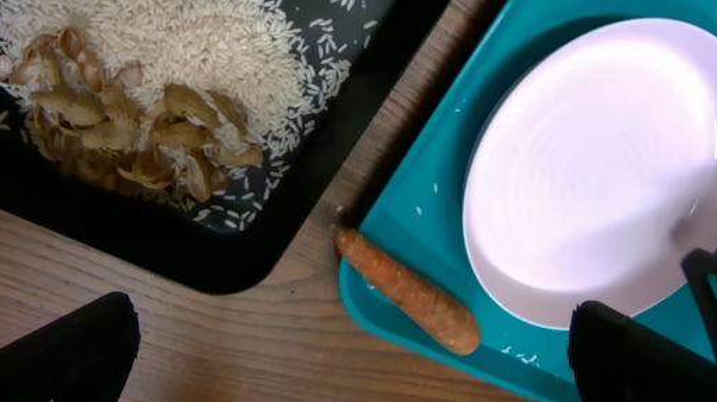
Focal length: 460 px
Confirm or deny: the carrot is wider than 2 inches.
no
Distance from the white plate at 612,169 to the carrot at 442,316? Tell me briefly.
It's about 5 inches.
